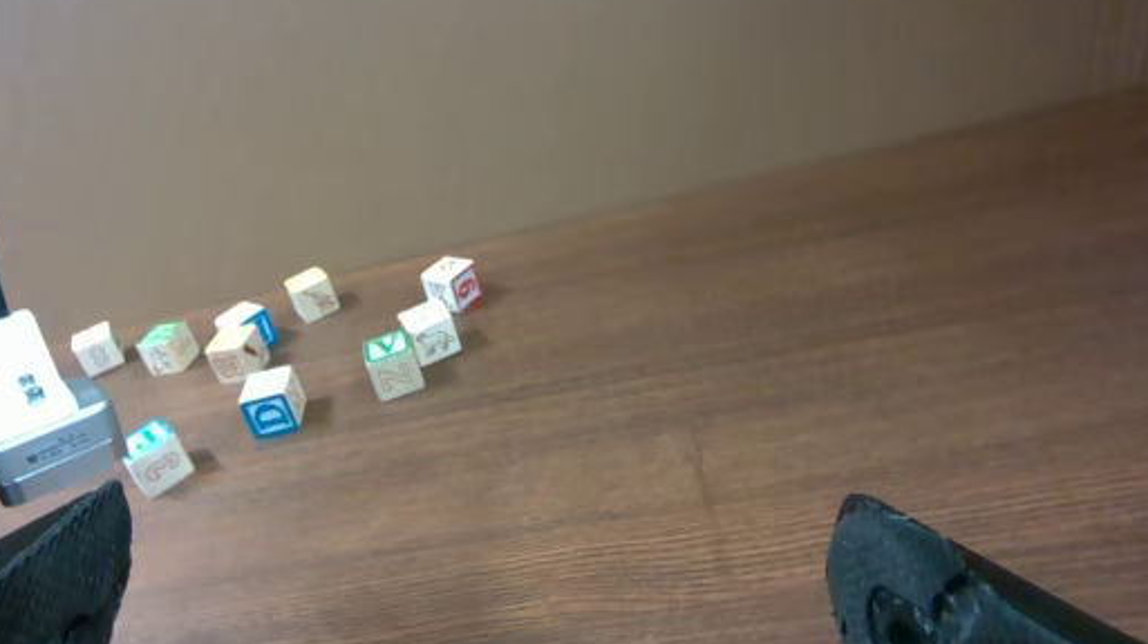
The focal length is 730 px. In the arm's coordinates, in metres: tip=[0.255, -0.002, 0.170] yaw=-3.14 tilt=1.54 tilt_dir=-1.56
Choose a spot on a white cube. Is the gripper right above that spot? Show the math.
White cube: at (157, 457)
Spot straight below the gripper: below the image
Offset right in the image ~ -0.240 m
Offset up in the image ~ 0.258 m
Image right, in the arm's axes = (cos(yaw), sin(yaw)) = (cos(-3.14), sin(-3.14)) = (-1.000, -0.002)
Image up, in the arm's axes = (-sin(yaw), cos(yaw)) = (0.002, -1.000)
Move = offset right * image right + offset up * image up = -0.240 * (-1.000, -0.002) + 0.258 * (0.002, -1.000) = (0.241, -0.258) m
New position = tip + move = (0.255, -0.002) + (0.241, -0.258) = (0.496, -0.260) m
Length of the move = sqrt(0.241**2 + (-0.258)**2) = 0.353 m
Lined up (within 0.02 m)? 0.353 >= 0.02, so no
